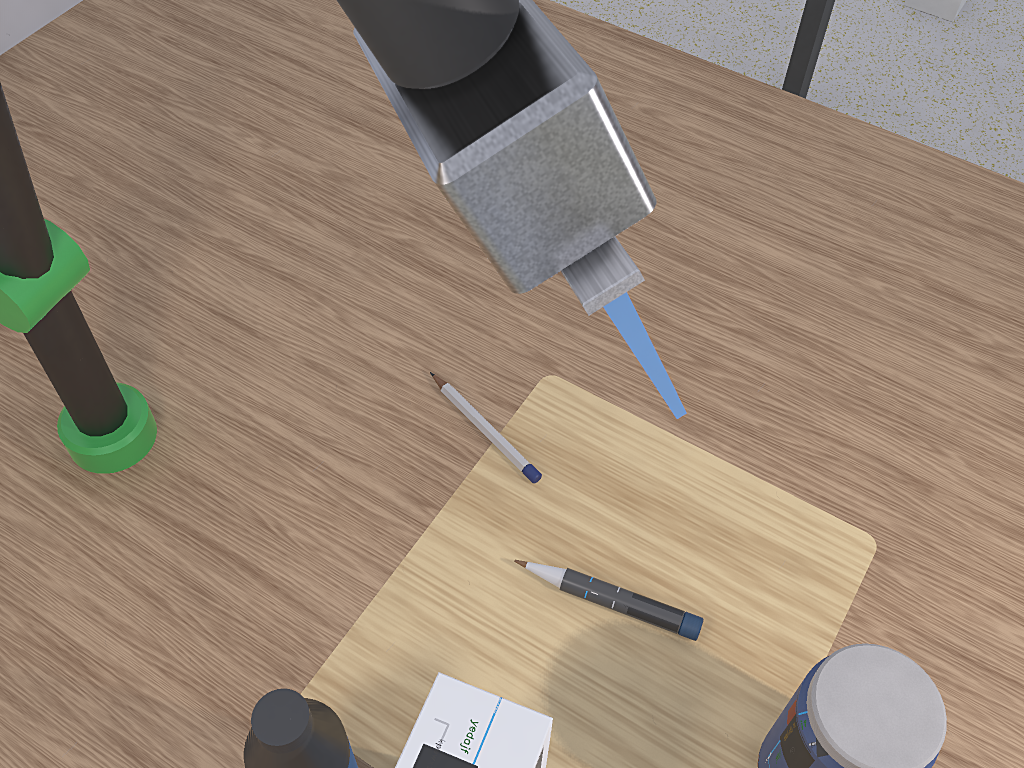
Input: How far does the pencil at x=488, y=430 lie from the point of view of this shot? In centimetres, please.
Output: 84.8 cm
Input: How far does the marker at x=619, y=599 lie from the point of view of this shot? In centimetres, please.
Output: 75.5 cm
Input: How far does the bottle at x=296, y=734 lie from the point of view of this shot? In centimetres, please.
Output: 54.0 cm
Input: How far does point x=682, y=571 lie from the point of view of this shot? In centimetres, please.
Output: 78.7 cm
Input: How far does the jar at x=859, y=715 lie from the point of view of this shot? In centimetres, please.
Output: 58.4 cm
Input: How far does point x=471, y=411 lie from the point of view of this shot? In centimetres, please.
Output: 85.8 cm
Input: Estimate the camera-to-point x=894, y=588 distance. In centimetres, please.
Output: 78.3 cm
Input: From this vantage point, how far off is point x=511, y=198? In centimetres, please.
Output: 30.1 cm
